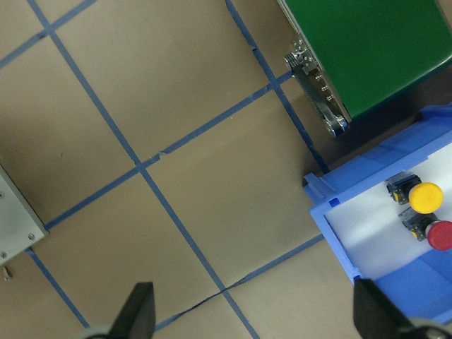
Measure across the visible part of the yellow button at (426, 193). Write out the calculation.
Real size ≈ 3.8 cm
Edges: (426, 182), (426, 213)
Size in pixels = 213 - 182 = 31 px
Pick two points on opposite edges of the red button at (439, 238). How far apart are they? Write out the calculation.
Real size ≈ 3.6 cm
Edges: (439, 221), (439, 250)
Size in pixels = 250 - 221 = 29 px
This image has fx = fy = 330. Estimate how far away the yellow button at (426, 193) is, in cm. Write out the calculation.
Distance from the camera = focal length * real size / size in pixels = 330 * 3.8 / 31 = 40.5 cm
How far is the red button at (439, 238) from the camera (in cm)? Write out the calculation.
Distance from the camera = focal length * real size / size in pixels = 330 * 3.6 / 29 = 41.0 cm
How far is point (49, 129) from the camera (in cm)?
50.5
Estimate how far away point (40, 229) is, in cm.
52.6
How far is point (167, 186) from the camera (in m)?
0.511
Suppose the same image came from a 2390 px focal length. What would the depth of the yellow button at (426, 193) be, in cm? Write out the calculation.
Distance from the camera = focal length * real size / size in pixels = 2390 * 3.8 / 31 = 293.0 cm
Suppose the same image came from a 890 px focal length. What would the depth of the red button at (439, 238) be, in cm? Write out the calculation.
Distance from the camera = focal length * real size / size in pixels = 890 * 3.6 / 29 = 110.5 cm
